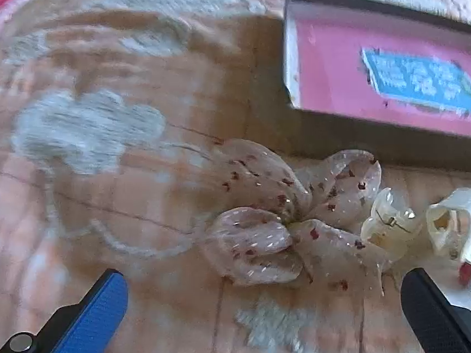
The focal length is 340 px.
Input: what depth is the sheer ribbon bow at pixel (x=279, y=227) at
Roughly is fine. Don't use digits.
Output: sixteen centimetres
